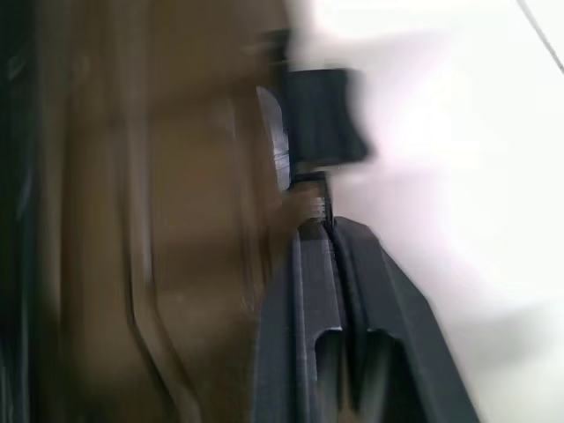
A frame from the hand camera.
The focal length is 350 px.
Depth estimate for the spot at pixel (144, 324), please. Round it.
Roughly 9 centimeters
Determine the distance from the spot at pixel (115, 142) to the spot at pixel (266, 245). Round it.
Roughly 6 centimeters
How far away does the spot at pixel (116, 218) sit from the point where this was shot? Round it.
Roughly 10 centimeters
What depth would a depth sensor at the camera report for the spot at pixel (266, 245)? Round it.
Roughly 10 centimeters
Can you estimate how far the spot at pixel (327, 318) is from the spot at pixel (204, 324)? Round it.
Roughly 4 centimeters
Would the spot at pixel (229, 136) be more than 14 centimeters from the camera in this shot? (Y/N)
N
